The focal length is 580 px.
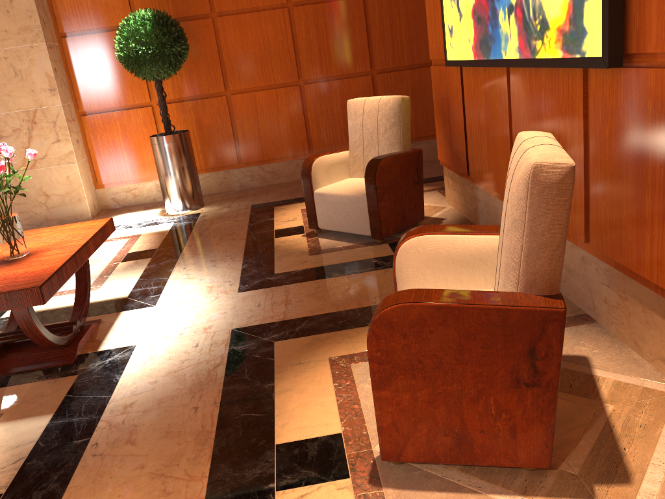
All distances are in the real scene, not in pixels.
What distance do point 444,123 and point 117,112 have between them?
363 centimetres

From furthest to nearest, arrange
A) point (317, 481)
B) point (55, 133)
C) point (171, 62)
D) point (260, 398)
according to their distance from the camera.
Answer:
point (55, 133), point (171, 62), point (260, 398), point (317, 481)

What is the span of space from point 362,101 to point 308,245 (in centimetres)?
118

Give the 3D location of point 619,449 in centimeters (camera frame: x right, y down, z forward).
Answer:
(91, 70, 182)

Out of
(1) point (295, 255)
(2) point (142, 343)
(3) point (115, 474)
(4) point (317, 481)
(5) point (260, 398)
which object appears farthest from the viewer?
(1) point (295, 255)

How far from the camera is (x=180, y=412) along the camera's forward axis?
2348mm

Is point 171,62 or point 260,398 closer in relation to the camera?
point 260,398

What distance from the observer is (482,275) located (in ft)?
7.29

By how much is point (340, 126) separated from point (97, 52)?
8.72ft

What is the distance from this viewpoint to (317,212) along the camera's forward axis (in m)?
4.37

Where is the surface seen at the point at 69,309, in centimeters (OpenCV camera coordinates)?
(-166, 52, 363)

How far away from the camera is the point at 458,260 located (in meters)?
2.22

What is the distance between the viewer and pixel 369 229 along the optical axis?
13.3 feet

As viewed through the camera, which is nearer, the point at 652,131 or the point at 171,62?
the point at 652,131

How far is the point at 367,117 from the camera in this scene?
4.34 metres

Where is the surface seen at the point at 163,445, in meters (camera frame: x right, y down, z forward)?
(-0.63, 0.82, 2.15)

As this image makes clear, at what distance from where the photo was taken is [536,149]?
1.68 meters

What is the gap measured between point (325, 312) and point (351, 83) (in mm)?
3822

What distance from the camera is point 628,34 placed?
1.99 m

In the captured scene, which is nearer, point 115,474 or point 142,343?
point 115,474

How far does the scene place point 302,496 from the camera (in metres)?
1.80

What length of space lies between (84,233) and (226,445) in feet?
5.60

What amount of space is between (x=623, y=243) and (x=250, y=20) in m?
4.84
